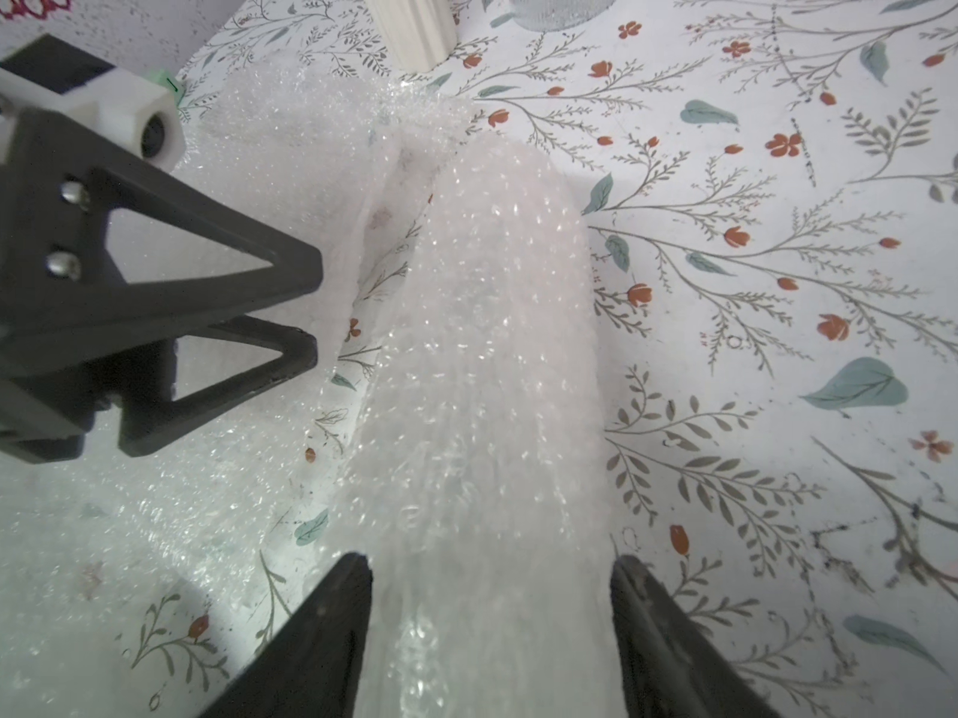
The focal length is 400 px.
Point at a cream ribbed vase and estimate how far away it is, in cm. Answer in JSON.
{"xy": [417, 26], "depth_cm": 30.2}
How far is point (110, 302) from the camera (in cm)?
10.3
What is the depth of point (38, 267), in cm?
9.7
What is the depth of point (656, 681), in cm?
7.3
